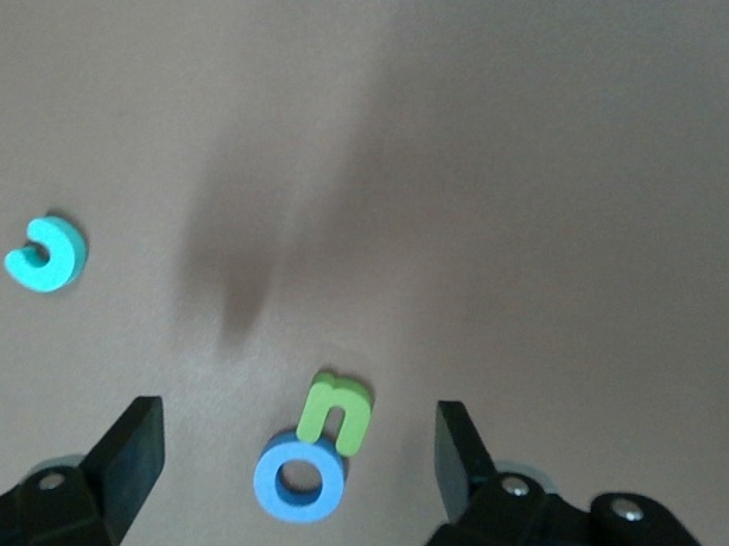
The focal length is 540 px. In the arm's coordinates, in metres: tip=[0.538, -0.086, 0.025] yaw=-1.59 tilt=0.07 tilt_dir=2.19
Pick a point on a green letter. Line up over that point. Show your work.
Green letter: at (331, 390)
Where the gripper would land: (307, 398)
Offset right in the image ≈ 0.008 m
Offset up in the image ≈ 0.002 m
Image right, in the arm's axes = (cos(yaw), sin(yaw)) = (cos(-1.59), sin(-1.59)) = (-0.019, -1.000)
Image up, in the arm's axes = (-sin(yaw), cos(yaw)) = (1.000, -0.019)
Move = offset right · image right + offset up · image up = 0.008 · (-0.019, -1.000) + 0.002 · (1.000, -0.019) = (0.002, -0.008) m
Goal = tip + move = (0.538, -0.086) + (0.002, -0.008) = (0.540, -0.094) m
Distance to move = √(0.002² + (-0.008)²) = 0.008 m
Lined up to begin with (within 0.02 m)? 0.008 < 0.02, so yes
